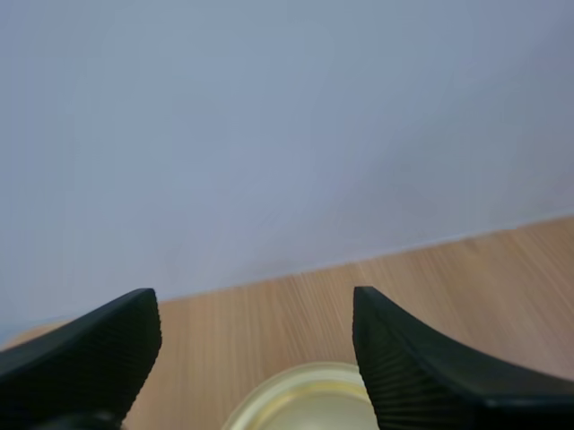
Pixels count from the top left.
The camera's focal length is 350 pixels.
How far away does the spot at pixel column 425, row 176 sit from the point where this was shot? Use a full sentence.
Answer:
From where the picture was taken, the spot at pixel column 425, row 176 is about 12.5 inches away.
Looking at this photo, what's the depth of the spot at pixel column 90, row 200? Use a full sentence.
Answer:
The distance between the lens and the spot at pixel column 90, row 200 is 10.5 inches.
ok so the spot at pixel column 207, row 78 and the spot at pixel column 148, row 19, which one is further away from the camera in this shot
Use a full sentence.
Answer:
Of the spot at pixel column 207, row 78 and the spot at pixel column 148, row 19, the one sitting further away is the spot at pixel column 207, row 78.
Is the camera closer to the spot at pixel column 28, row 119 than to the spot at pixel column 544, row 59? (yes/no)
Answer:
Yes
For the log: distance between the spot at pixel column 148, row 19 and the spot at pixel column 90, row 200? Use a full sentence.
Answer:
The distance from the spot at pixel column 148, row 19 to the spot at pixel column 90, row 200 is 5.9 inches.
Work out how far the spot at pixel column 329, row 384 is from the camera's viewpoint. Use a full sentence.
Answer:
The distance from the camera to the spot at pixel column 329, row 384 is 10.4 inches.
